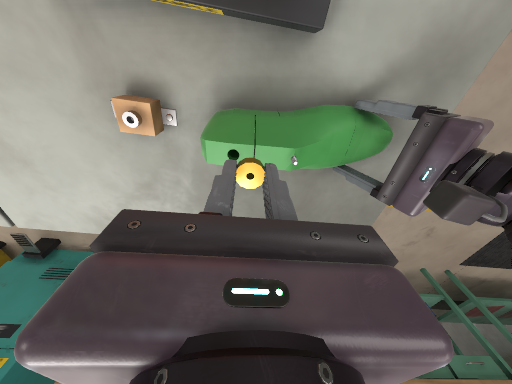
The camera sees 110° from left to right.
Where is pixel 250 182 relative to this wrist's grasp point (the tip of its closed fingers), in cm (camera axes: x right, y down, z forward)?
(0.1, 1.1, -0.7)

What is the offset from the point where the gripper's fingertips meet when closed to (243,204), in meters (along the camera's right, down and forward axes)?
(-0.021, 0.045, 0.213)

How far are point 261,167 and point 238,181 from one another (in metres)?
0.024

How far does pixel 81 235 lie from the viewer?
1560mm

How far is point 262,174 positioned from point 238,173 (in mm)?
20

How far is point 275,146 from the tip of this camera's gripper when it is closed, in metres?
0.056

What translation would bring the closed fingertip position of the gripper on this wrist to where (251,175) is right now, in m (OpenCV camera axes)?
(0.001, 0.004, -0.003)

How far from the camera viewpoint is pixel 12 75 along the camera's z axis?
24.2cm

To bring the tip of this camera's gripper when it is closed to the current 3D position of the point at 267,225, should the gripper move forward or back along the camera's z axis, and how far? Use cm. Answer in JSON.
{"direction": "back", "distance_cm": 8.7}

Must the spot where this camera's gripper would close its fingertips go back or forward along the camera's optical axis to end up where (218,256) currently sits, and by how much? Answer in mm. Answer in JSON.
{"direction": "back", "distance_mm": 99}

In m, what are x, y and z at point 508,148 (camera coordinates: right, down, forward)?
(1.648, -0.284, 1.172)

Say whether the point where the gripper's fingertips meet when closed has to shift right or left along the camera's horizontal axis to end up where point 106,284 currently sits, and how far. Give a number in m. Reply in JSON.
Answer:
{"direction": "left", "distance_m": 0.035}

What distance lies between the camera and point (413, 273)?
2.002 m

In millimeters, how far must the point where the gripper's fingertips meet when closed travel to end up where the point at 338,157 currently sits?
164

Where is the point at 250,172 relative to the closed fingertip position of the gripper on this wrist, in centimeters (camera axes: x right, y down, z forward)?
(0.1, 0.3, -1.3)

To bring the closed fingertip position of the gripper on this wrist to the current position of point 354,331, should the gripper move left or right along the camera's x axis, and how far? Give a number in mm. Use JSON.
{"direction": "right", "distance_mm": 31}

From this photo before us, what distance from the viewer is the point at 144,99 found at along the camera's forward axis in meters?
0.249

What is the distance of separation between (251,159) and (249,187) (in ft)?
0.081

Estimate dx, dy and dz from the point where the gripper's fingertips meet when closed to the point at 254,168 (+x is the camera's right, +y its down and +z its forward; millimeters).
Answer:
(4, -1, -15)

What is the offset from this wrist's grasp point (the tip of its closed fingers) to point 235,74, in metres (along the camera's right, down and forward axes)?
(-0.023, -0.142, 0.083)
